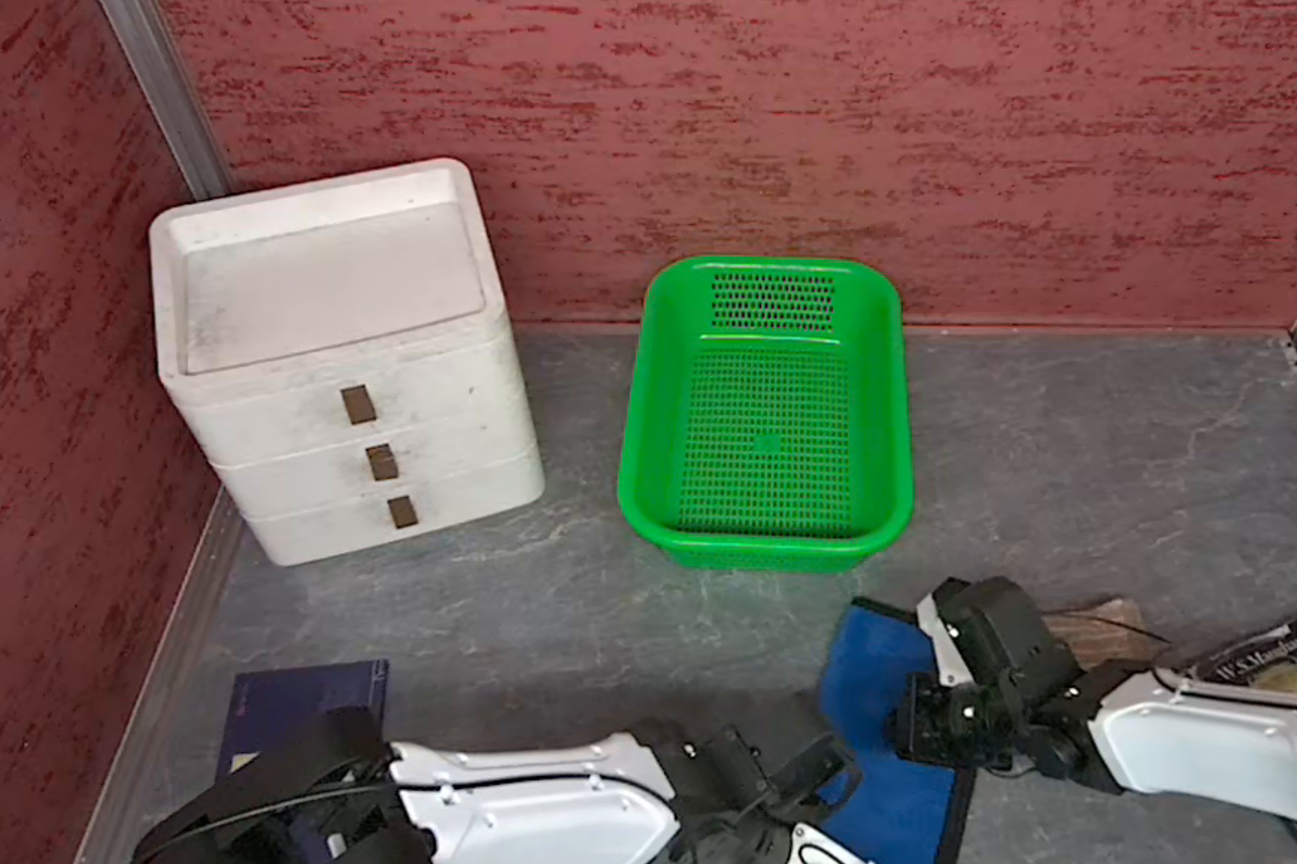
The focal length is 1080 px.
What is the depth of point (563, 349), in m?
1.225
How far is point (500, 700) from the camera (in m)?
0.951
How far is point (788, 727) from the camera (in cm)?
69.5
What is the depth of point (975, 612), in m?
0.750
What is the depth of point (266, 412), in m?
0.878
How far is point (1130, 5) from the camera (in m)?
0.961
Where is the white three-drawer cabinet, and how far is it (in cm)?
(342, 346), 88.0 cm
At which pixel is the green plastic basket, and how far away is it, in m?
(767, 405), 1.152 m
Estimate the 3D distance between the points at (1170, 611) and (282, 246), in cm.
87.6
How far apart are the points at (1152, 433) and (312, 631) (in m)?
0.866
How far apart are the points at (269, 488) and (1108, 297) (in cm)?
90.4
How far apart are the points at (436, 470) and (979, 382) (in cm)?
59.0
